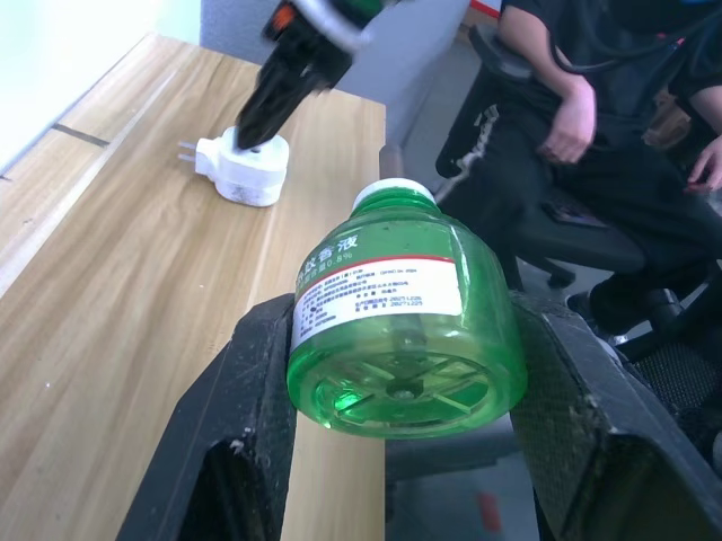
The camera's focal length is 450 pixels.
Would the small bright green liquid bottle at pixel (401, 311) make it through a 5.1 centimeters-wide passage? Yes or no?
Yes
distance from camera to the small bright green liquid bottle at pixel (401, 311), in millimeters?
67 millimeters, roughly.
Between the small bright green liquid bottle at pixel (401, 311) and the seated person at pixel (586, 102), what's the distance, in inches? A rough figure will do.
About 38 inches, straight-line.
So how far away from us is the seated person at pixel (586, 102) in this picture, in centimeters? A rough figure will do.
Somewhere near 87 centimeters.
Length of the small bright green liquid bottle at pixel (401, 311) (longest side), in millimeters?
Around 55 millimeters, longest side.
